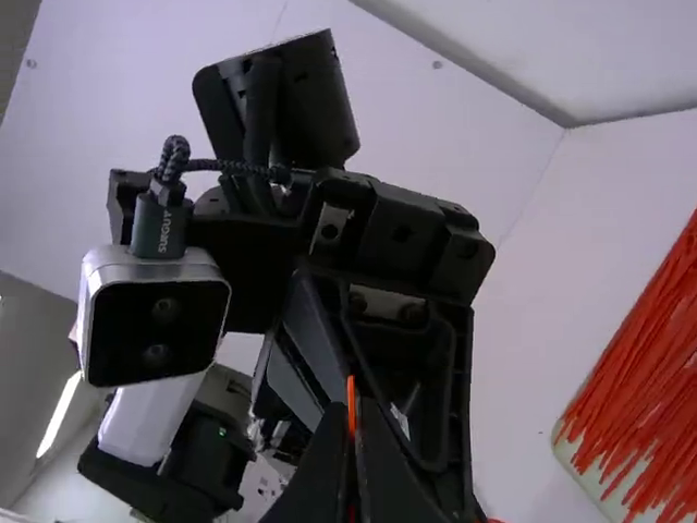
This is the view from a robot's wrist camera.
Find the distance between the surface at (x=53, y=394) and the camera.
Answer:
Its depth is about 4.187 m.
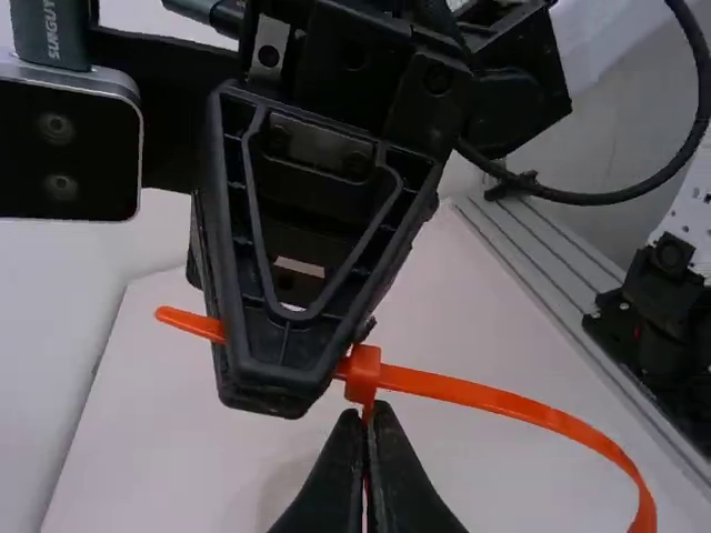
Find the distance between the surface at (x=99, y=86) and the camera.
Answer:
Its depth is about 0.116 m.
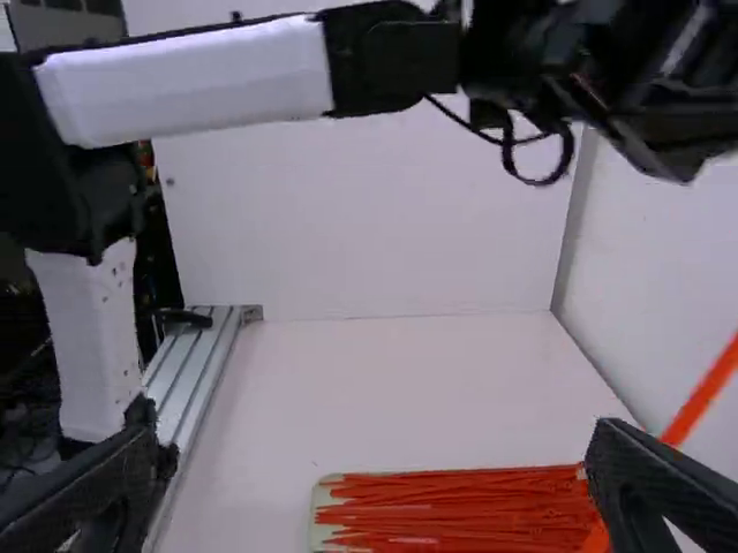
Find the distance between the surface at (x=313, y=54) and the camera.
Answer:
Its depth is about 0.244 m.
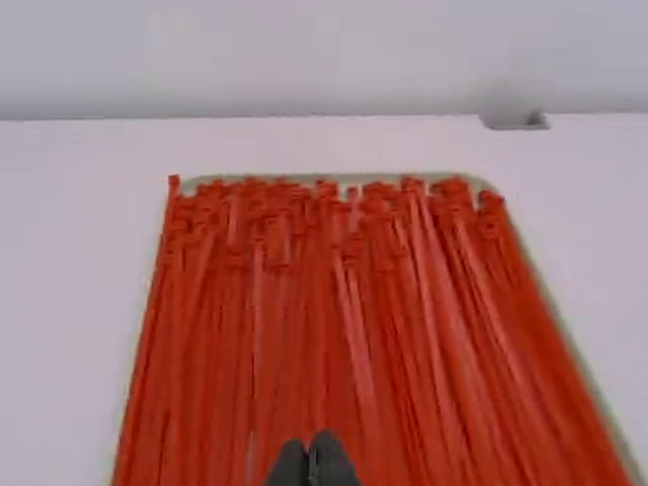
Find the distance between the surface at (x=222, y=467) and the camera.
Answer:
Its depth is about 0.252 m.
